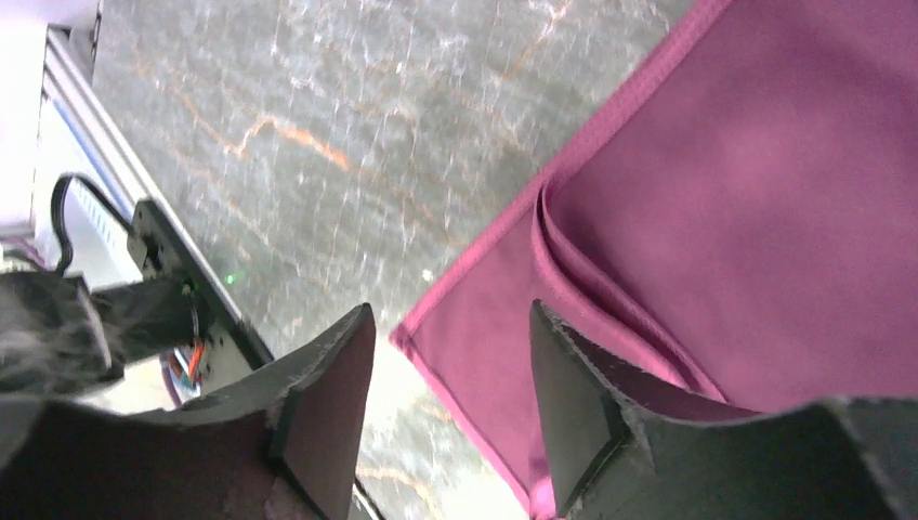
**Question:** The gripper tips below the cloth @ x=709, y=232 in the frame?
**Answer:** Yes.

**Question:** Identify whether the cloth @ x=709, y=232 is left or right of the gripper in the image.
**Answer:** Right.

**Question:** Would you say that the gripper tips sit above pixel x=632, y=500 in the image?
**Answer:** Yes.

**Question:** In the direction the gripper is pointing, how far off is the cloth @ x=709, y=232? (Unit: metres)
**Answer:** 0.036 metres.

